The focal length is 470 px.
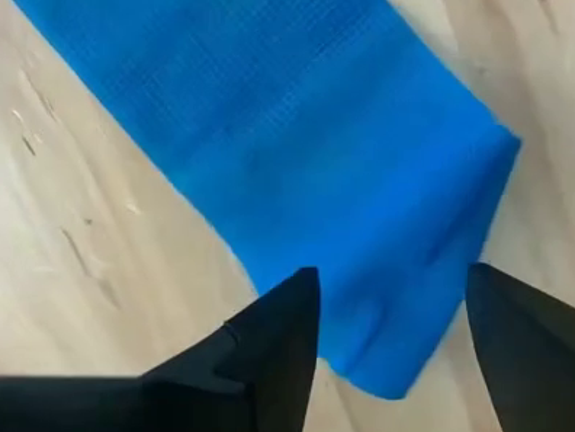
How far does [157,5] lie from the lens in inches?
6.64

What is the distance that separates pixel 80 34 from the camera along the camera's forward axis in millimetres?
176

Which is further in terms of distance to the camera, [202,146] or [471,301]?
[202,146]

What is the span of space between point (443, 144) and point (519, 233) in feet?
0.154

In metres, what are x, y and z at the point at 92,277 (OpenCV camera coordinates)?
(-0.077, 0.024, 0.201)

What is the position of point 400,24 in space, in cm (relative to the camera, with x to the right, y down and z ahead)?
(3.9, -6.6, 15.6)

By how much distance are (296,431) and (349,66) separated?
121mm

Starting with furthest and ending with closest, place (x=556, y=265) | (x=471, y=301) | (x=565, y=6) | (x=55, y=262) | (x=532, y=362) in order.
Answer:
(x=55, y=262) > (x=556, y=265) > (x=565, y=6) > (x=471, y=301) > (x=532, y=362)

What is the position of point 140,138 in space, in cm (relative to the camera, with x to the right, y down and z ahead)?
(-5.3, -2.8, 18.2)

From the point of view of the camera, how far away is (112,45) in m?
0.175

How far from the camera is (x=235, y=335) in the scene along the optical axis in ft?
0.236

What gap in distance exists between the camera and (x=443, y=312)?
17.5 centimetres

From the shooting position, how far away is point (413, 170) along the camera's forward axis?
16.2 centimetres

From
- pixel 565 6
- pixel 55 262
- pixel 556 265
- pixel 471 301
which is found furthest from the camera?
pixel 55 262

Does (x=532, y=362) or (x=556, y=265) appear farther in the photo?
(x=556, y=265)

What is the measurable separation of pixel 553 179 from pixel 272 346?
142 millimetres

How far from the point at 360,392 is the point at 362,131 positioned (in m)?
0.107

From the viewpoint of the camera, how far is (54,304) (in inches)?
8.13

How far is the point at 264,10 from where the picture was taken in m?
0.162

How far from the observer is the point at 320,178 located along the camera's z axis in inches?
6.74

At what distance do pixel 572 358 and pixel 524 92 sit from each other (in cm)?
12.4

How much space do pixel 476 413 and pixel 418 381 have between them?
2.9 cm

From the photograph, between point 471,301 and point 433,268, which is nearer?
point 471,301
